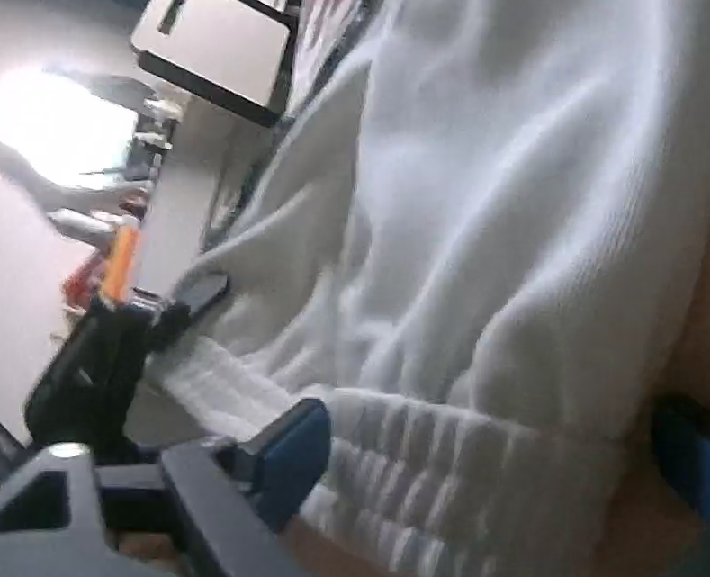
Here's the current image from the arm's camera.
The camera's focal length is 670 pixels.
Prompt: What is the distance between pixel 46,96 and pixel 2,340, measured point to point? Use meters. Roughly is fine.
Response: 0.72 meters

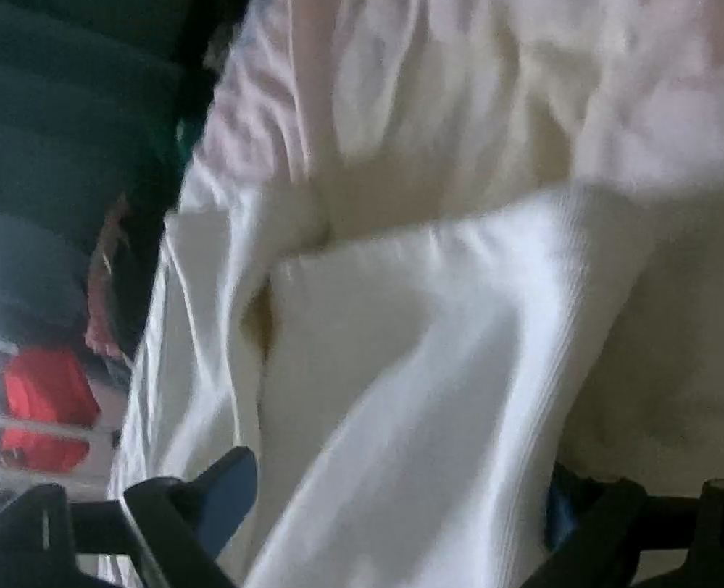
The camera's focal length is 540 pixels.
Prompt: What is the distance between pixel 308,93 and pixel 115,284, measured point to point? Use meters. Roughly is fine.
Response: 0.85 meters

